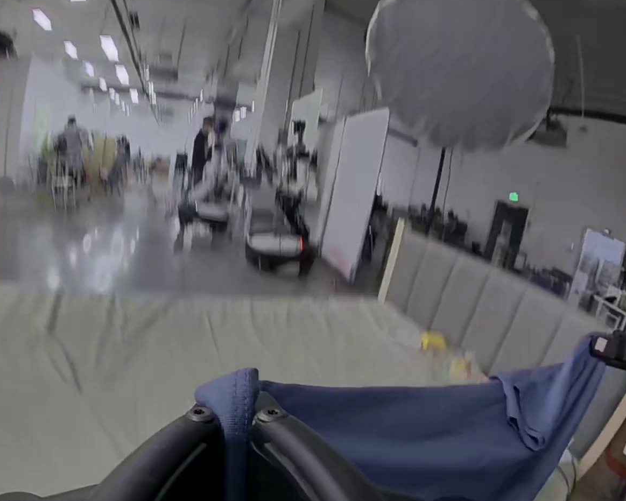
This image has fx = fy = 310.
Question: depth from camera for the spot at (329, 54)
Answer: The camera is separated from the spot at (329, 54) by 6.36m.

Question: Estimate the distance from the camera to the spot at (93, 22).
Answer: The image puts the spot at (93, 22) at a depth of 4.46m.

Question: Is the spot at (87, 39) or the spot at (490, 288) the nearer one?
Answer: Of the two, the spot at (87, 39) and the spot at (490, 288), the one nearest the camera is the spot at (490, 288).

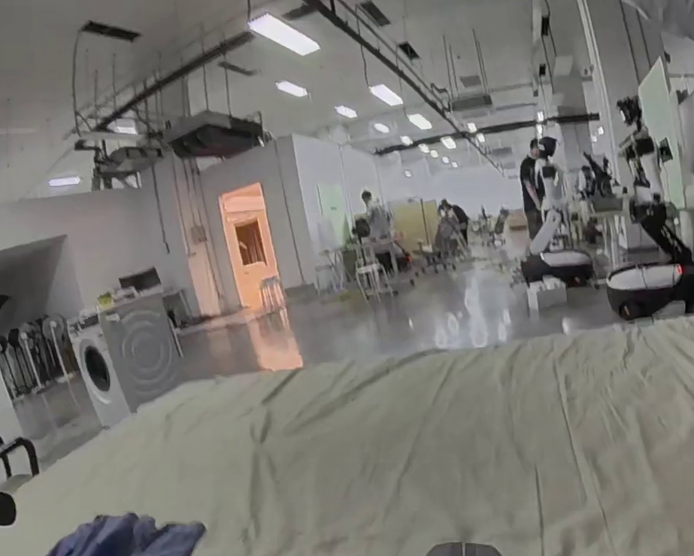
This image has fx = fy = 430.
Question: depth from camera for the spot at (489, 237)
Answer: The camera is separated from the spot at (489, 237) by 6.95m.

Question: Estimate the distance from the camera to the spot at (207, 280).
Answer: The image puts the spot at (207, 280) at a depth of 8.27m.

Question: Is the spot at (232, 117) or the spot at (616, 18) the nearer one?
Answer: Of the two, the spot at (232, 117) and the spot at (616, 18), the one nearest the camera is the spot at (616, 18).

